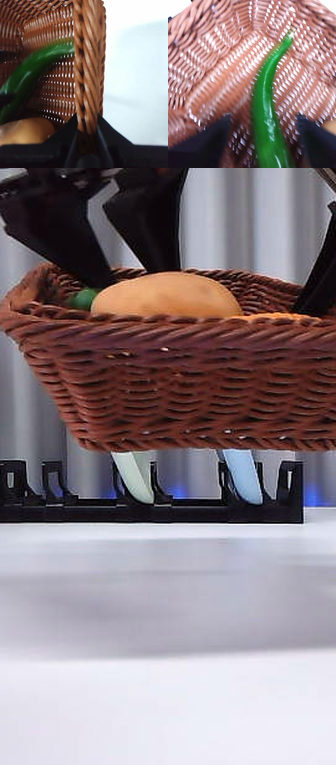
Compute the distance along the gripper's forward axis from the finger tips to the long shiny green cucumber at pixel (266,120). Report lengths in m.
0.007 m

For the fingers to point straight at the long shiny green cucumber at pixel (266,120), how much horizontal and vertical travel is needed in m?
0.002 m to the right, then 0.007 m down

